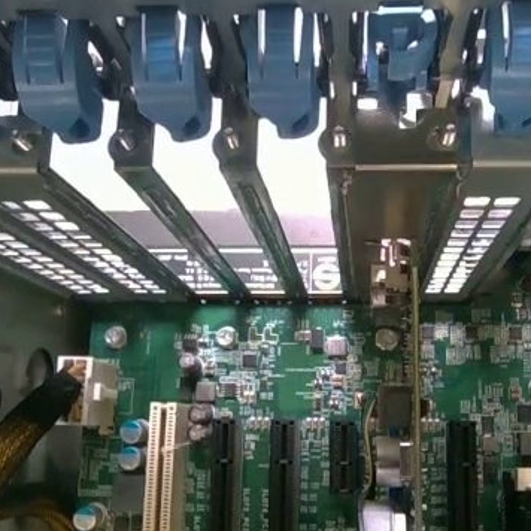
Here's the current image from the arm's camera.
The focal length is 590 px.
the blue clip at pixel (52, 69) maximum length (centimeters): 2.2
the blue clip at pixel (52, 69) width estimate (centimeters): 1.3
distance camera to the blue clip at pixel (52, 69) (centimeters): 9.8
